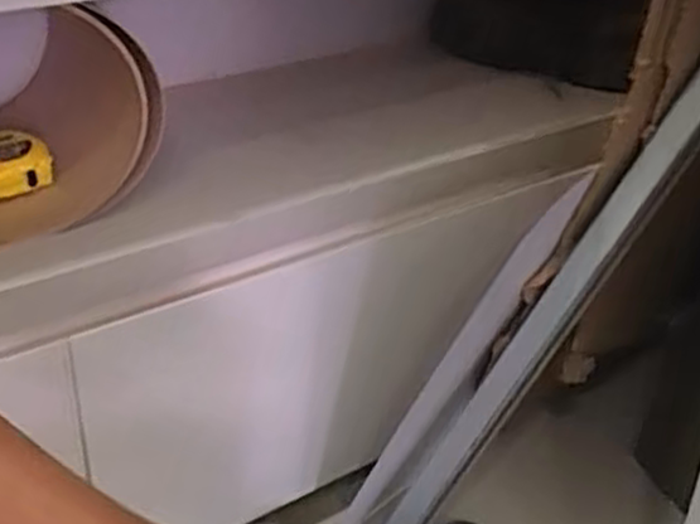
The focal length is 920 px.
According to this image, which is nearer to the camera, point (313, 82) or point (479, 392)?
point (479, 392)

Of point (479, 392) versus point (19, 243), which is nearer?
point (19, 243)

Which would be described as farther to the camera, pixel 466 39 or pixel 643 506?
pixel 466 39

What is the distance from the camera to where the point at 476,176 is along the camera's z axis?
939mm

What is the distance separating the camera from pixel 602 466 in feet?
3.611

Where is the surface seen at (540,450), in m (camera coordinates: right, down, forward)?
(0.237, 0.234, 1.132)

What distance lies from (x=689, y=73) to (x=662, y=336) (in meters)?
0.495

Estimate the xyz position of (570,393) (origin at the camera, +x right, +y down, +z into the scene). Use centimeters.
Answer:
(28.3, 16.9, 116.5)

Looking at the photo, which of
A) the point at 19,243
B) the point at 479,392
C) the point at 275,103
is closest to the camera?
the point at 19,243

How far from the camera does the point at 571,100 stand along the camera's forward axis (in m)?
1.023

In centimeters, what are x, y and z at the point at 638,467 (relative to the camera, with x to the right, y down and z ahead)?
(34.7, 24.8, 109.0)

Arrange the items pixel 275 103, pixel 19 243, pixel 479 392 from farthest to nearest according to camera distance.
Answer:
pixel 275 103 → pixel 479 392 → pixel 19 243

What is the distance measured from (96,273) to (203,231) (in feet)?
0.293

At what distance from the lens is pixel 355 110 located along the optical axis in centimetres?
94.0

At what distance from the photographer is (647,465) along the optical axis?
43.06 inches

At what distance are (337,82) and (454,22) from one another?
238mm

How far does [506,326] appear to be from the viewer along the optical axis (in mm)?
871

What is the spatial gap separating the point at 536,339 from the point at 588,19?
17.92 inches

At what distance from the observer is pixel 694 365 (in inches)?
44.27

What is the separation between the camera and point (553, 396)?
1158 millimetres

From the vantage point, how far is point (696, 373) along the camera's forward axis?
3.663 ft

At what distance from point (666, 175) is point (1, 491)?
59.5 centimetres

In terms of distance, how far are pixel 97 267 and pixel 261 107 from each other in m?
0.329
